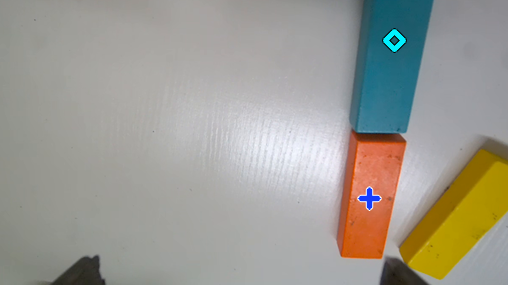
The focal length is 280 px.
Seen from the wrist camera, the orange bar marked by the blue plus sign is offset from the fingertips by 8 cm right.
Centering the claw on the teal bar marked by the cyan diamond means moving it 8 cm right and 5 cm up.
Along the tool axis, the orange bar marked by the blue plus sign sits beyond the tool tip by 8 cm.
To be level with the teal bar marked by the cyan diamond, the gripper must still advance 9 cm.
